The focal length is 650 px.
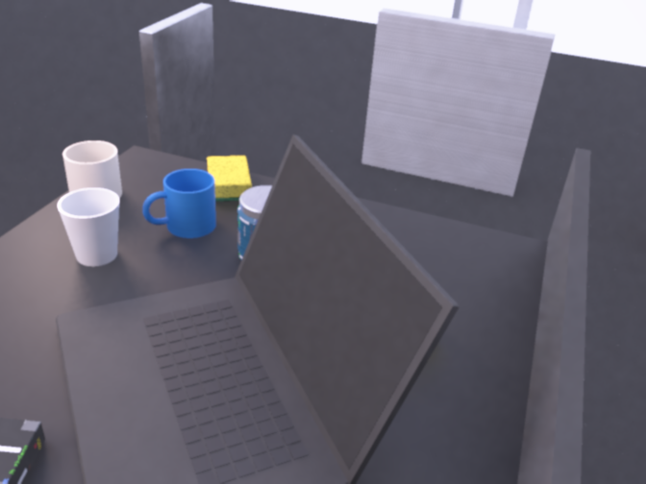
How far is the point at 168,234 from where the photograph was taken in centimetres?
98.8

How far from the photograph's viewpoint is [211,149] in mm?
2843

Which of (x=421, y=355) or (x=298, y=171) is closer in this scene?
(x=421, y=355)

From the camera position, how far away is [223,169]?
1107mm

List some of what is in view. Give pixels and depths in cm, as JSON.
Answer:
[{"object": "laptop", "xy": [260, 351], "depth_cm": 77.4}, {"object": "mug", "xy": [92, 171], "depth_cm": 100.6}, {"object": "cup", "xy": [91, 230], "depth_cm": 86.9}]

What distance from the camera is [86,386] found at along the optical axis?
71.1 centimetres

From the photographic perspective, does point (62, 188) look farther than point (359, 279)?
Yes

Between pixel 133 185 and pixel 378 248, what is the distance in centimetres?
60.7

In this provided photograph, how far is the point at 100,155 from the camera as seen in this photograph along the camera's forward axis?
1.075 metres

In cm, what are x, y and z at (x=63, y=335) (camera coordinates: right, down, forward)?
(-31.0, 11.2, 77.4)

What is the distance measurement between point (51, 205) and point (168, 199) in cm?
21.9

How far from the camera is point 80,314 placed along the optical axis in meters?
0.807

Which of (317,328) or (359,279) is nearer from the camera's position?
(359,279)

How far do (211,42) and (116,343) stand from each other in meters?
2.061

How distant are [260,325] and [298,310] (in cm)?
8.8

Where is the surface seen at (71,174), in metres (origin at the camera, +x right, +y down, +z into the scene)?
(-0.394, -0.106, 1.014)

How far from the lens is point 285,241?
2.592 ft

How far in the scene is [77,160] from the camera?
1.063m
